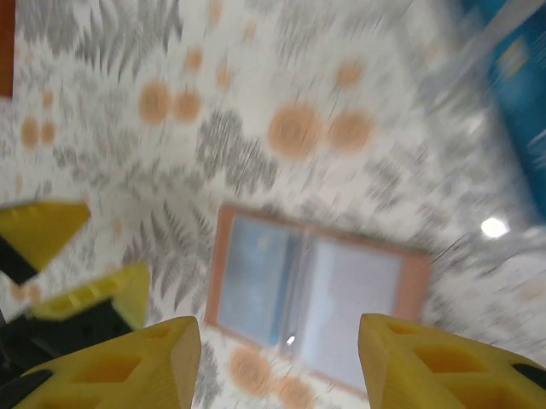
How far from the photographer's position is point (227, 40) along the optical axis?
0.268 metres

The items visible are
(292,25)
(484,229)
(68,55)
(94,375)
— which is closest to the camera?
(94,375)

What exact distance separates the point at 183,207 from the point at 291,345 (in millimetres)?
147

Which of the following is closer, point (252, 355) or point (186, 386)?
point (186, 386)

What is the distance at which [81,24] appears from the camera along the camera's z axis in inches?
13.93

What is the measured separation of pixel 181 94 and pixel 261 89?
0.269ft

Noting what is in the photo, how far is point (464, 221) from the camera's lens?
7.72 inches

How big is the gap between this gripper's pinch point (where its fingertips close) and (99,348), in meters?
0.045

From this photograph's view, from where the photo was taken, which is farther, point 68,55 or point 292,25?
point 68,55

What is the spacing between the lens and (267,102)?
254mm

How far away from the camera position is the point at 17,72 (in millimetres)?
416

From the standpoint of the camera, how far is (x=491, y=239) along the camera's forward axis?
0.623ft

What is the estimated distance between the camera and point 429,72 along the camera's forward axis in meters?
0.201

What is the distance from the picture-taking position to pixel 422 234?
8.15 inches

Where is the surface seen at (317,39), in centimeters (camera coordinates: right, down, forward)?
(3.0, -11.6, 23.4)

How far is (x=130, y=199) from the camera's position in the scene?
329mm

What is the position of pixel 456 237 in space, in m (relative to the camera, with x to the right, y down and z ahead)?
(0.109, 0.020, 0.198)

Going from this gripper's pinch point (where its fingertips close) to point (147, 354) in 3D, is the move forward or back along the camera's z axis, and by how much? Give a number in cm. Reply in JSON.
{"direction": "back", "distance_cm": 2.3}

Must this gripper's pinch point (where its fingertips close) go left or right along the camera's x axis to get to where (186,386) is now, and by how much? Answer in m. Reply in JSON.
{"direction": "left", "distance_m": 0.023}

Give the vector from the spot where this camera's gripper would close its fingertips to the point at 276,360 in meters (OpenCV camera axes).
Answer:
(0.000, 0.087, 0.166)

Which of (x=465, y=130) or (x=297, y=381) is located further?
(x=297, y=381)

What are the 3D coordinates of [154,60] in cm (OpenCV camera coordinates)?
(-11.2, -13.3, 30.6)

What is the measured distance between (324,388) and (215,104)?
0.237m

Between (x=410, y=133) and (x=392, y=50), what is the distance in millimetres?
55

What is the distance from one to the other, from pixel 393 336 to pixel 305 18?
0.230 metres

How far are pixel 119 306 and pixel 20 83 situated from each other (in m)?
0.391

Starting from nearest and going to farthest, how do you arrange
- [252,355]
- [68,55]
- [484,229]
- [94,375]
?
[94,375], [484,229], [252,355], [68,55]
